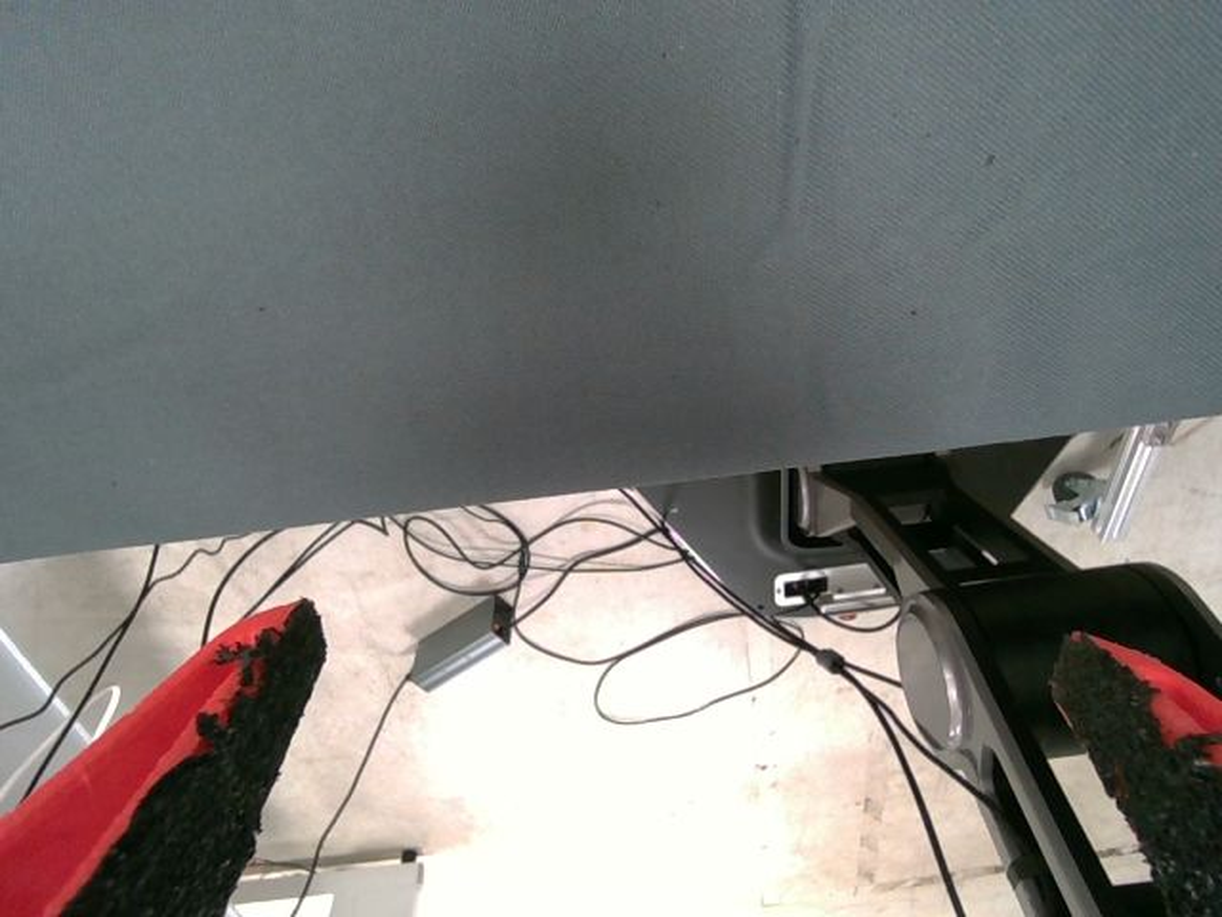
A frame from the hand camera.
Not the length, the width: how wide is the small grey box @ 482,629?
9.7 centimetres

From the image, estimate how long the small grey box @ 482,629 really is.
22.5 centimetres

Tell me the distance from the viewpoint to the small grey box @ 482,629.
135.0 centimetres

